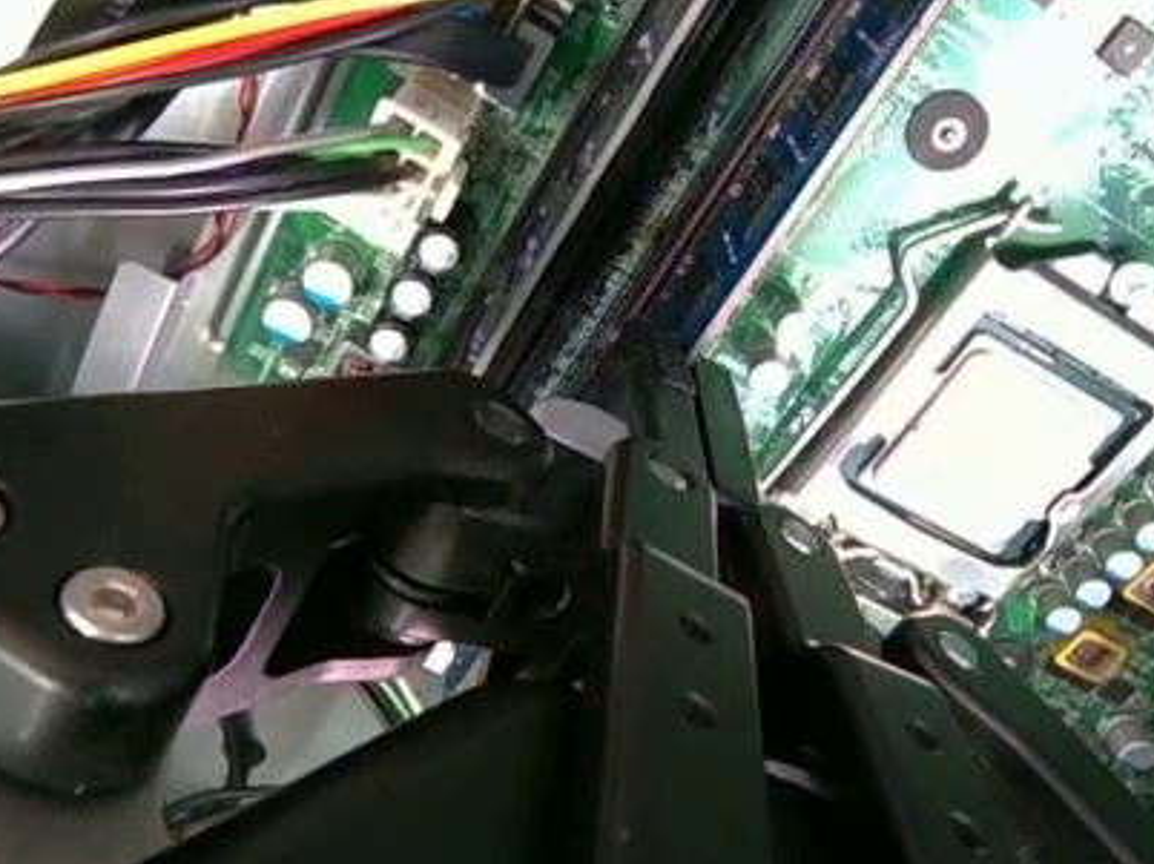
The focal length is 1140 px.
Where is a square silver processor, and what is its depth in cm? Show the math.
Position in the image: (1003, 414)
Opposite edges: (884, 555), (1100, 302)
Apparent size = √((1100 - 884)² + (555 - 302)²) = 333 px
Real size ≈ 5.5 cm
Distance from the camera = focal length × real size / apparent size = 1140 × 5.5 / 333 = 18.8 cm
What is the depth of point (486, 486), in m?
0.112
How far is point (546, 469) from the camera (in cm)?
12.0
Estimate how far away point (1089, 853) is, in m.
0.102
